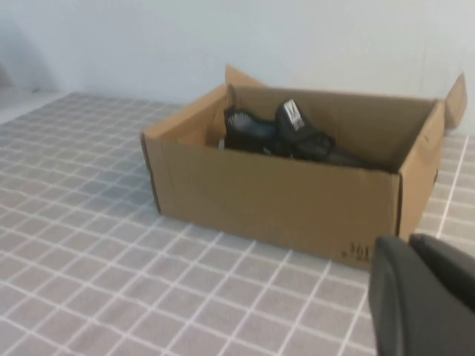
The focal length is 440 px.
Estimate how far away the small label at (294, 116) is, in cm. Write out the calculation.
True span: about 3.9 cm
Endpoints: (287, 102), (300, 127)
Apparent span = sqrt((300 - 287)^2 + (127 - 102)^2) = 28 px
Distance from the camera = focal length * true span / apparent span = 440 * 3.9 / 28 = 61.3 cm
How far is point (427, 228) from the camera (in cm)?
53.8
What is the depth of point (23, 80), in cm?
128.0
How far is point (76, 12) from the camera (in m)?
1.050
